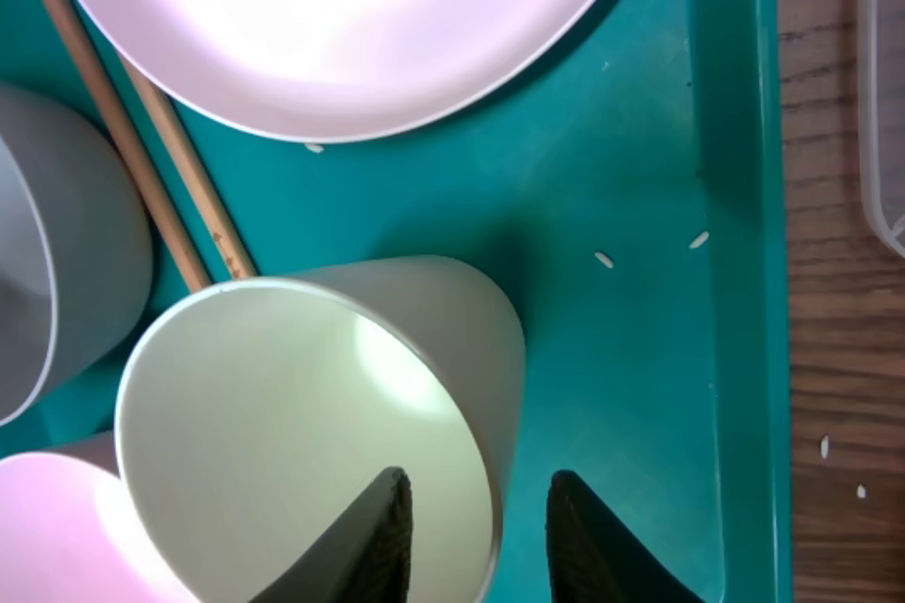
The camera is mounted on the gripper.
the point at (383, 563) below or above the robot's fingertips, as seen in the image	below
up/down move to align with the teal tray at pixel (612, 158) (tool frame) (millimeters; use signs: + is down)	-44
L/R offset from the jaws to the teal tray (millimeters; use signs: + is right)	37
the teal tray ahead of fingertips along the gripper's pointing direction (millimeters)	81
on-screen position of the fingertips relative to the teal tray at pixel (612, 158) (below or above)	below
